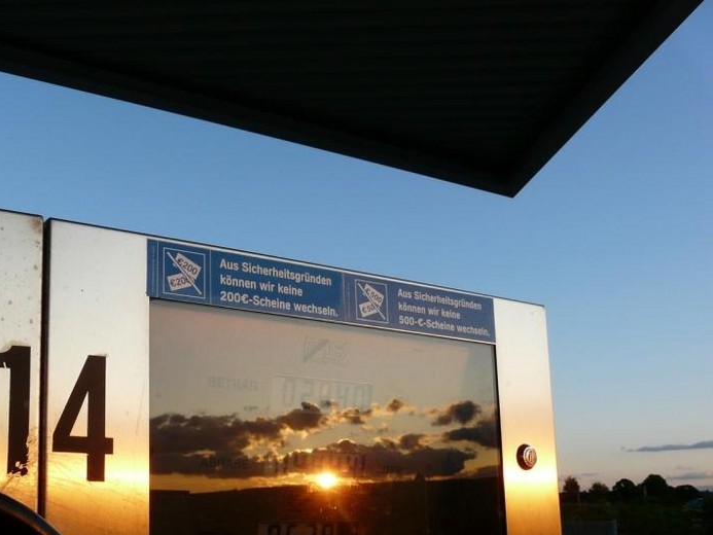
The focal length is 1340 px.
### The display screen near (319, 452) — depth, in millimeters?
1567 mm

